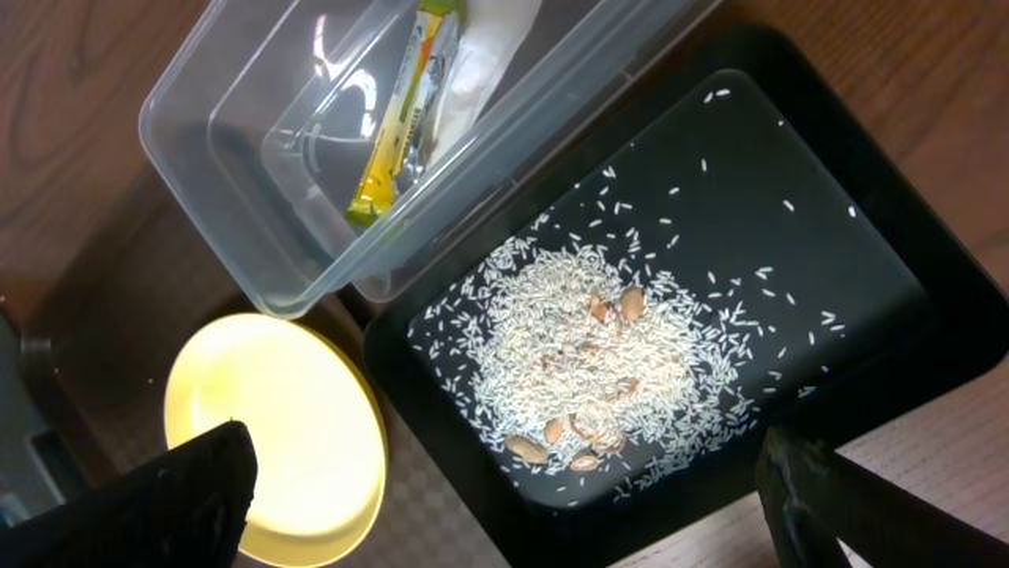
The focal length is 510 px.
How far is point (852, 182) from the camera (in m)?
0.248
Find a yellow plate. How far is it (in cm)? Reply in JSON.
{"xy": [260, 373], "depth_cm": 36.8}
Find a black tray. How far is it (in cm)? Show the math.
Pixel: (891, 275)
Edge pixels: (460, 496), (894, 170)
Size in pixels = sqrt((894 - 460)^2 + (496 - 170)^2) = 543 px
True size: about 29.0 cm
Distance = focal length * true size / size in pixels = 510 * 29.0 / 543 = 27.2 cm
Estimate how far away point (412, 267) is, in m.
0.322
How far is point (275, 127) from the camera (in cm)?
32.6
